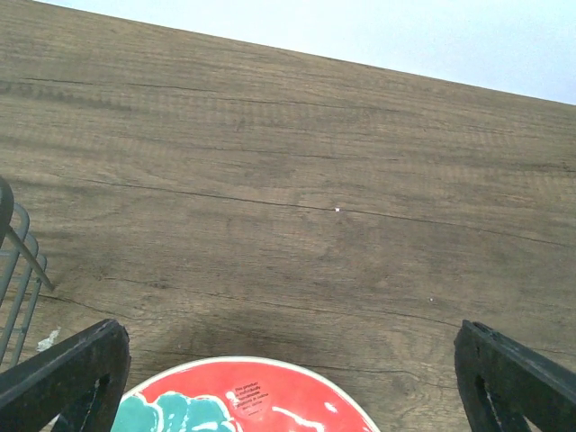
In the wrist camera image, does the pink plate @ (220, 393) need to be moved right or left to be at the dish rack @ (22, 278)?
Left.

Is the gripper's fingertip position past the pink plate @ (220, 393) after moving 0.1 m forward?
Yes.

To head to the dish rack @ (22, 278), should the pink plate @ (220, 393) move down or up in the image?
Up.

